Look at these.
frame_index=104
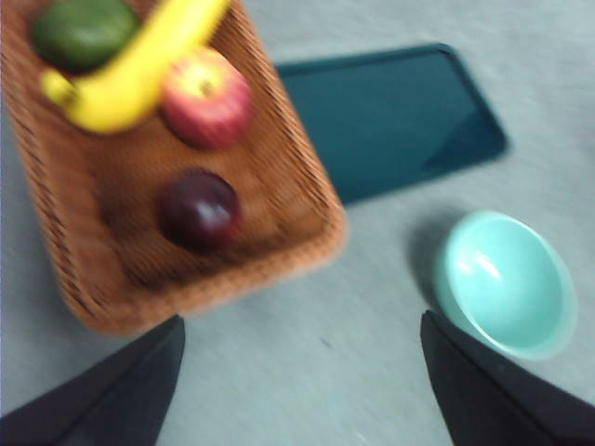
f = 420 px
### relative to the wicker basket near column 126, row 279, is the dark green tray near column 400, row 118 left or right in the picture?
right

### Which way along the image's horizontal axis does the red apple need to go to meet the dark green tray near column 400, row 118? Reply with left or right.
right

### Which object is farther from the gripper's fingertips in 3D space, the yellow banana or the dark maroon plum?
the yellow banana

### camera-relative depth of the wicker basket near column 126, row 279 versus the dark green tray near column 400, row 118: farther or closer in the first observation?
closer

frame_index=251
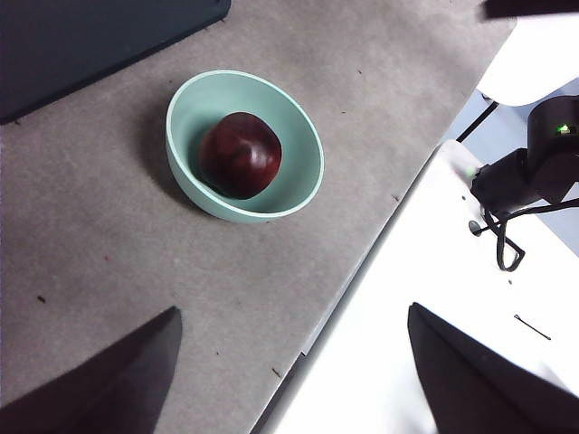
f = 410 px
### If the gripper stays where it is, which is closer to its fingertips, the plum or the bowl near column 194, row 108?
the plum

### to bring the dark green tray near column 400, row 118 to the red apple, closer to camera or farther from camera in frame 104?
closer

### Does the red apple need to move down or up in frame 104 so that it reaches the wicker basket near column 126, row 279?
down

